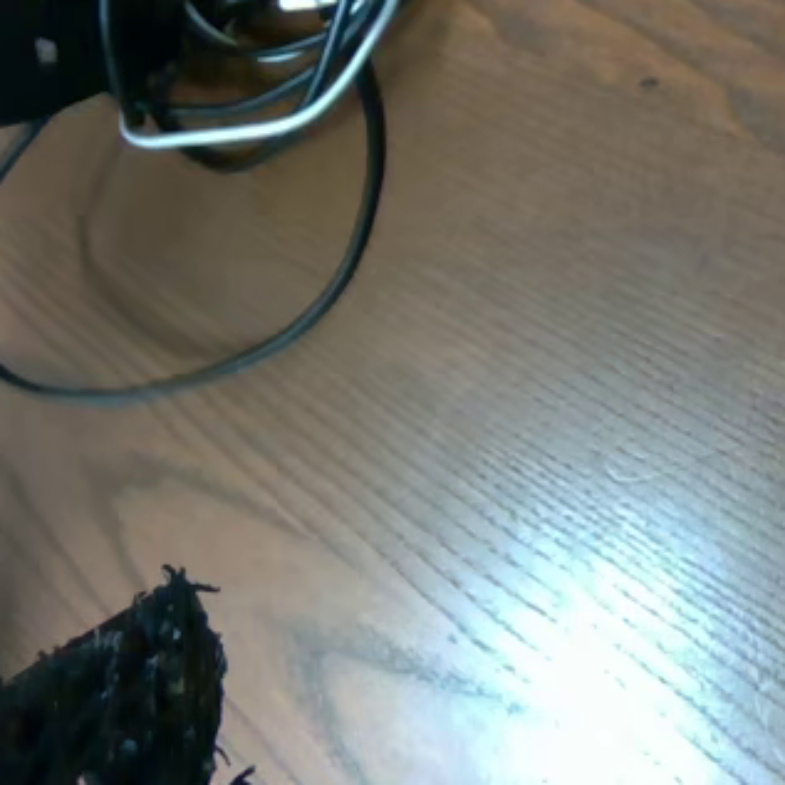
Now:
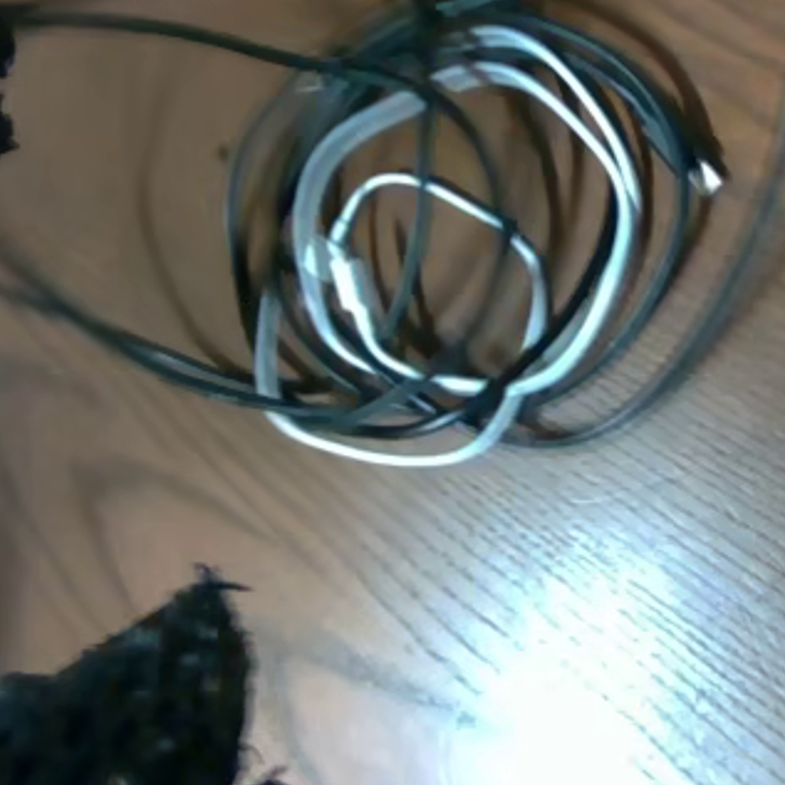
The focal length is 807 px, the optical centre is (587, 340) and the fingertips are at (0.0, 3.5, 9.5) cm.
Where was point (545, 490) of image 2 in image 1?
[589, 470]
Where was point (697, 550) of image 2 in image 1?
[754, 524]
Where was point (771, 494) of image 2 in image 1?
out of view
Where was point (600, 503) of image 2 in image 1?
[648, 480]
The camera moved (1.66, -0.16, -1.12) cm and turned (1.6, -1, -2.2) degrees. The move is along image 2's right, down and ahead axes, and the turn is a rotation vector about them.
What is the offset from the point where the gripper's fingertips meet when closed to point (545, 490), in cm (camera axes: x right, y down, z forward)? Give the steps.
Match in image 1: (589, 470)
Lens distortion: small
Without the rotation = (589, 470) rotated by (-1.6, 1, 2.2) degrees = (598, 493)
Parallax in x = 598 - 545 = 53 px
Pixels from centre = 598 - 587 = 11 px
Depth = (focal length * move right - pixels from centre * move ahead) / parallax = (807 * 1.66 - 11 * (-1.12)) / 53 = (1339.62 - (-12.32)) / 53 = 1351.94 / 53 = 25.5 cm
Right of the camera = (x - centre x) * depth / focal length = (545 - 587) * 25.5 / 807 = -1.3 cm
Down from the camera = (y - centre y) * depth / focal length = (490 - 340) * 25.5 / 807 = 4.7 cm
Offset = (right, down, depth) - fingertips = (-1.3, 4.7, 25.5) - (0.0, 3.5, 9.5) = (-1.3, 1.2, 16.0) cm
Between the fingers? no
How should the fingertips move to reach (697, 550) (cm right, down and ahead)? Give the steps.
Match in image 1: (754, 524)
Lens distortion: small
Without the rotation = (754, 524) rotated by (-1.6, 1, 2.2) degrees = (762, 555)
Parallax in x = 762 - 697 = 65 px
Pixels from centre = 762 - 587 = 175 px
Depth = (focal length * move right - pixels from centre * move ahead) / parallax = (807 * 1.66 - 175 * (-1.12)) / 65 = (1339.62 - (-196)) / 65 = 1535.62 / 65 = 23.6 cm
Right of the camera = (x - centre x) * depth / focal length = (697 - 587) * 23.6 / 807 = 3.2 cm
Down from the camera = (y - centre y) * depth / focal length = (550 - 340) * 23.6 / 807 = 6.1 cm
Offset = (right, down, depth) - fingertips = (3.2, 6.1, 23.6) - (0.0, 3.5, 9.5) = (3.2, 2.6, 14.1) cm
Between the fingers? no
